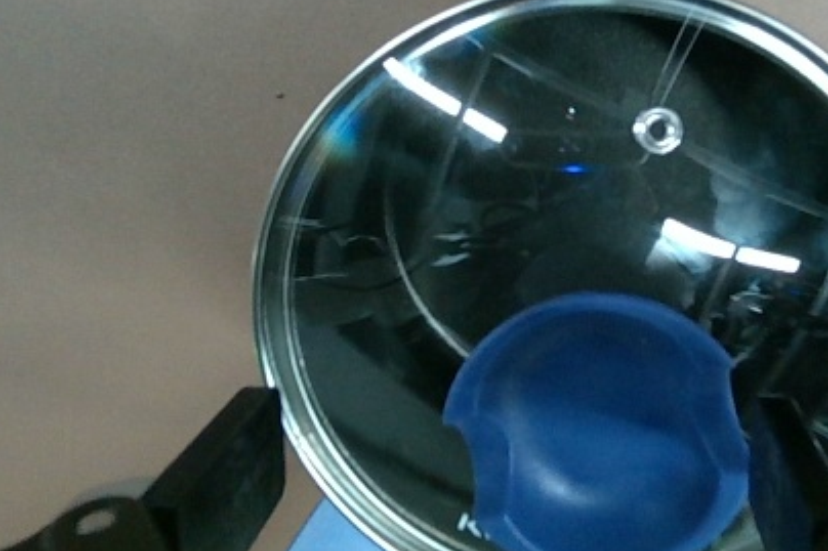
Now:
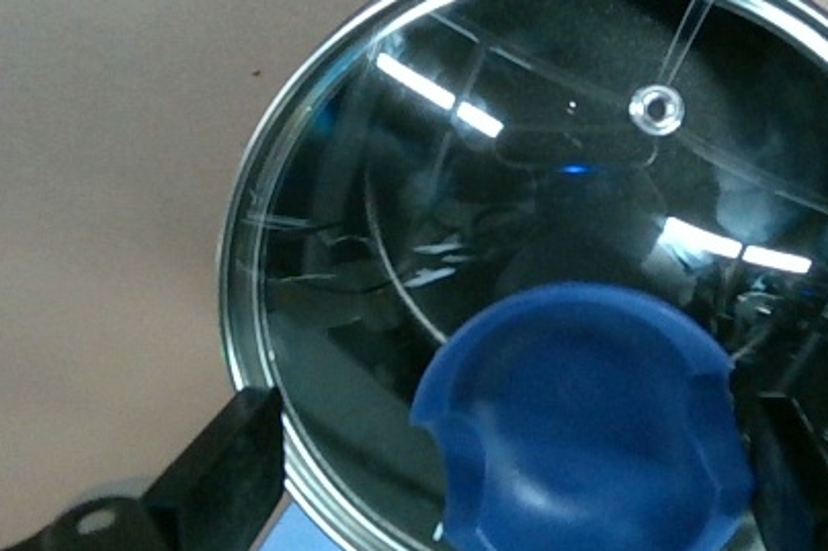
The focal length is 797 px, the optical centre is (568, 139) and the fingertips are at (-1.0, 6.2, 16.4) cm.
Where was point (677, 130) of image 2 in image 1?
[677, 147]
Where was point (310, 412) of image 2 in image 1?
[332, 411]
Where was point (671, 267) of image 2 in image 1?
[670, 269]
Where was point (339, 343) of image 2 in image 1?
[350, 338]
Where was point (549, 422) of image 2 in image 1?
[569, 420]
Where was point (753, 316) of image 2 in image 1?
[745, 315]
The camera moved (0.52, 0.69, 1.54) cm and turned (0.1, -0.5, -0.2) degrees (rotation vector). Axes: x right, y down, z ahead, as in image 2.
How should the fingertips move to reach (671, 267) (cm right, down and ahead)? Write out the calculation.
Same point in image 1: (670, 269)
Lens distortion: small
With the camera's turn undone = (670, 269) rotated by (-0.1, 0.5, 0.2) degrees = (677, 271)
Shift in x = 677 - 671 = 6 px, too small to triangulate
Depth by eye: about 22.8 cm
Right of the camera = (x - centre x) * depth / focal length = (671 - 568) * 22.8 / 797 = 2.9 cm
Down from the camera = (y - centre y) * depth / focal length = (267 - 139) * 22.8 / 797 = 3.7 cm
From the fingertips = (right, down, depth) - fingertips = (2.9, 3.7, 22.8) - (-1.0, 6.2, 16.4) = (3.9, -2.5, 6.4) cm
Is that point where the fingertips would close? no
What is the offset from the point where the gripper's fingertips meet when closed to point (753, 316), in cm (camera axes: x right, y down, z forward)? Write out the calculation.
Same point in image 1: (745, 315)
Lens distortion: small, but the parallax is too slight for a reliable depth
Depth by eye: about 22.5 cm
Right of the camera = (x - centre x) * depth / focal length = (753 - 568) * 22.5 / 797 = 5.2 cm
Down from the camera = (y - centre y) * depth / focal length = (316 - 139) * 22.5 / 797 = 5.0 cm
From the fingertips = (right, down, depth) - fingertips = (5.2, 5.0, 22.5) - (-1.0, 6.2, 16.4) = (6.2, -1.2, 6.1) cm
Is that point where the fingertips would close? no
